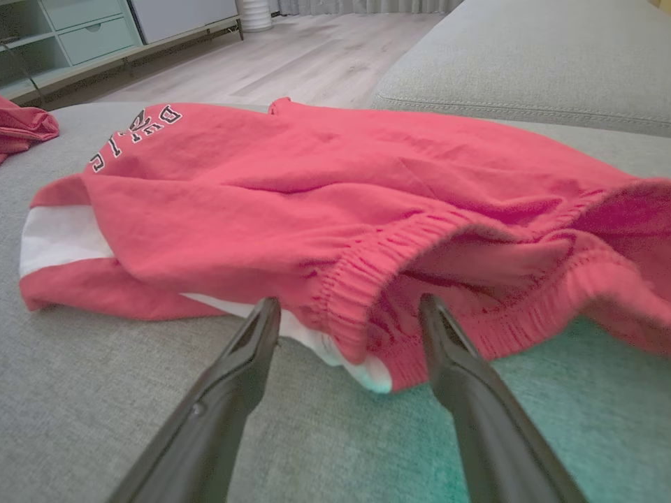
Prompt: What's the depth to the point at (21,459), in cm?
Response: I'd say 11.3 cm.

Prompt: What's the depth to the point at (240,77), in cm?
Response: I'd say 193.1 cm.

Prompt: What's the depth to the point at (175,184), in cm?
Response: I'd say 16.2 cm.

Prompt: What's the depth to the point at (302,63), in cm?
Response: I'd say 205.9 cm.

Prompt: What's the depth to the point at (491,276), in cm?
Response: I'd say 11.9 cm.

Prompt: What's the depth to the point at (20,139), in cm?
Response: I'd say 33.2 cm.

